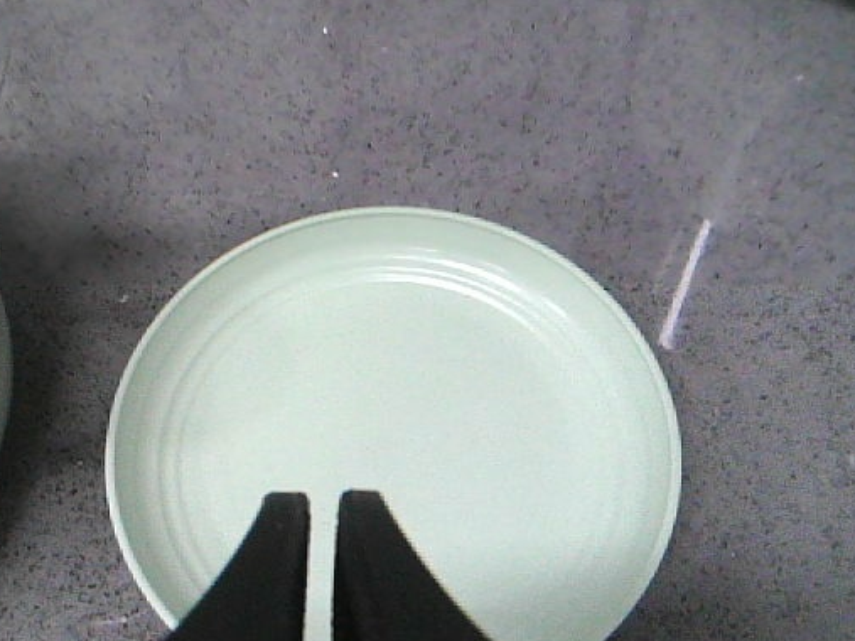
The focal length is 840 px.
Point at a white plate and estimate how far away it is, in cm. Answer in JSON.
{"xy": [424, 358], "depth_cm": 33.5}
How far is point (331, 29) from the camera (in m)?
0.47
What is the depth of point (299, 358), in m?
0.34
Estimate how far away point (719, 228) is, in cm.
37.0
